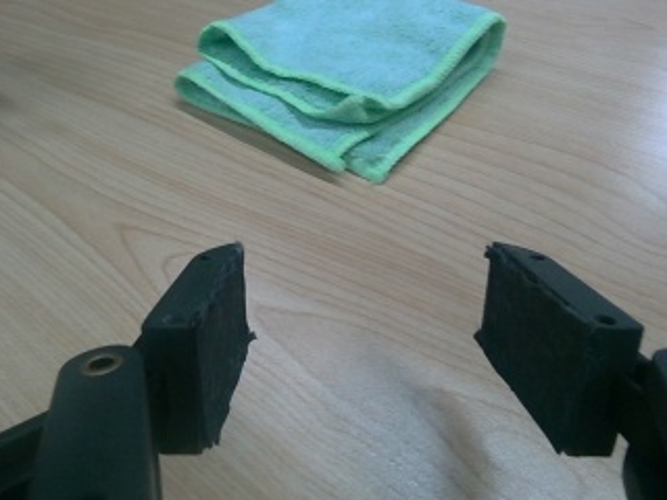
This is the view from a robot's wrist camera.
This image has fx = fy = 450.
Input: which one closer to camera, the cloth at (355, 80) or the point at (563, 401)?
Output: point at (563, 401)
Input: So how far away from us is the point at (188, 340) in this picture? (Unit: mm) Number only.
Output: 62
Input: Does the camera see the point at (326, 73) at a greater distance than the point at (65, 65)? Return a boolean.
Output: false
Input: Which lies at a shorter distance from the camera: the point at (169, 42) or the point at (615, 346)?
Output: point at (615, 346)
